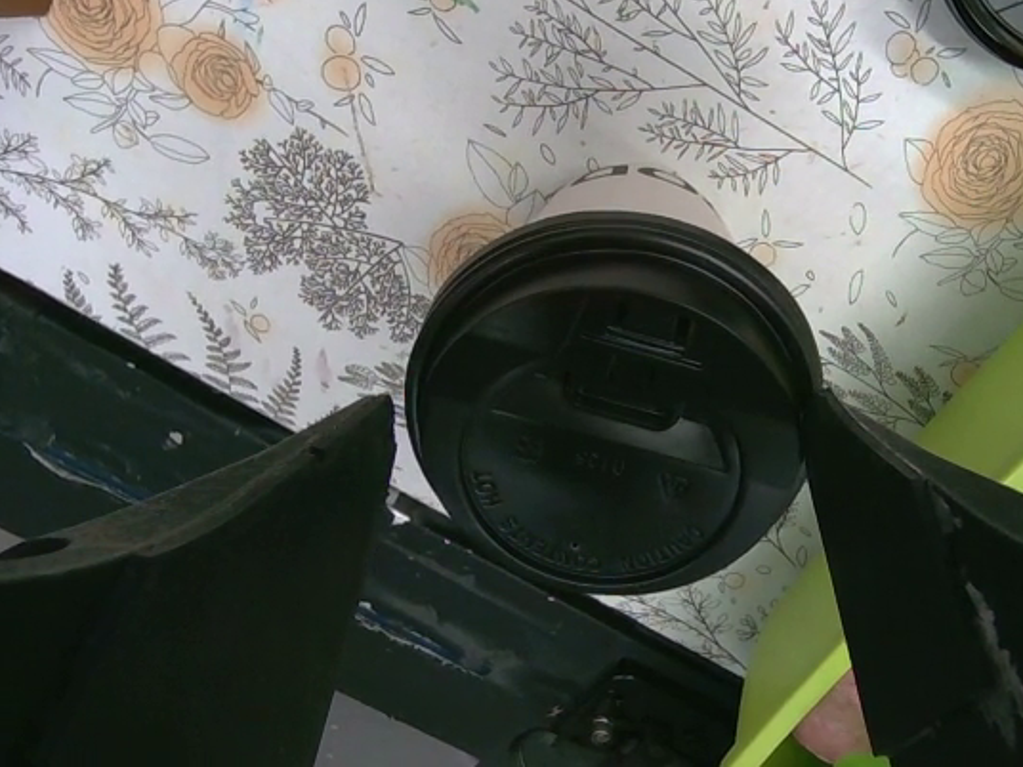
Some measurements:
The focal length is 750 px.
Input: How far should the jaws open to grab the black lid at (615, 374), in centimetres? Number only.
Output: 8.0
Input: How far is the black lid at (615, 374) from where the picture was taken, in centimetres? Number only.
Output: 14.5
